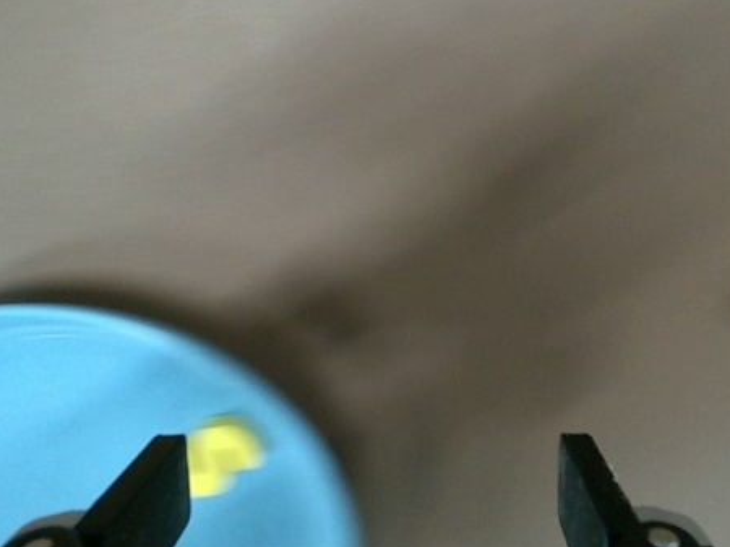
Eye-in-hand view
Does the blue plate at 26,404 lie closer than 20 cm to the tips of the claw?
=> Yes
